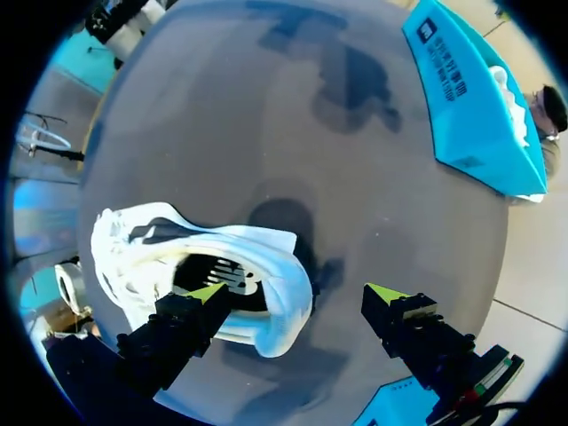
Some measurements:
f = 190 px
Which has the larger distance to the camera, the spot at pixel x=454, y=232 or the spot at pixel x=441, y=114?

The spot at pixel x=454, y=232

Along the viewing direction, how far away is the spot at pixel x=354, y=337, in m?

0.209 m

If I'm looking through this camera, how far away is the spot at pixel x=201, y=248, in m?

0.112 m

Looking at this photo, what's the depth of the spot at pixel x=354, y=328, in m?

0.208 m

